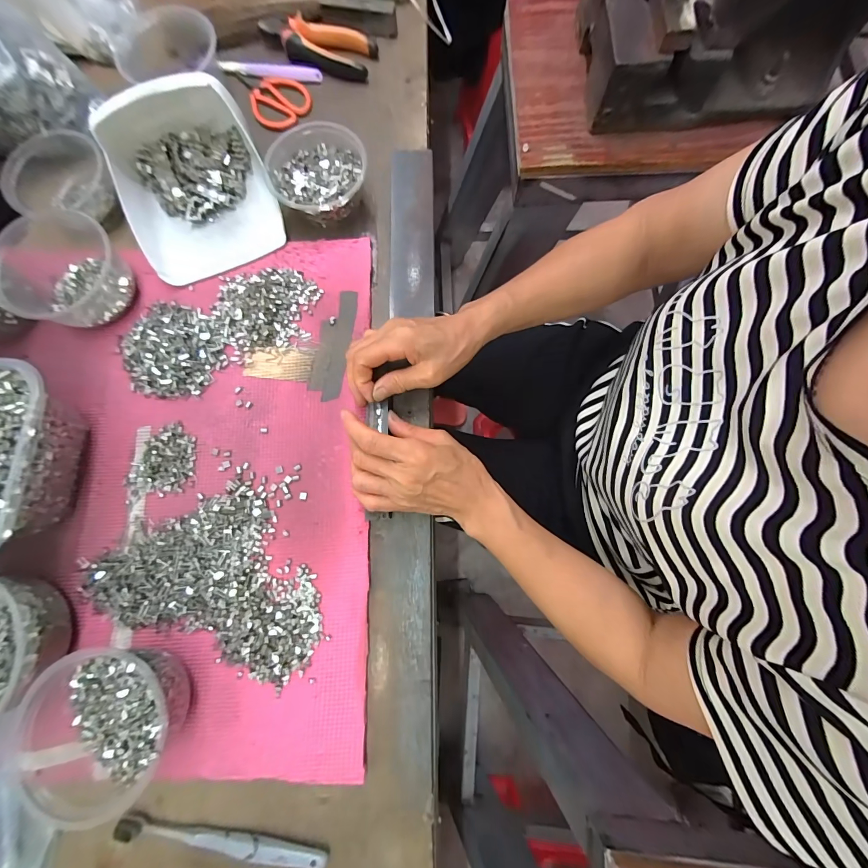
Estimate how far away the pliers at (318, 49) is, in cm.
47.2
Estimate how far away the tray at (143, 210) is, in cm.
39.1
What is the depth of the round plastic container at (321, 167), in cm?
41.0
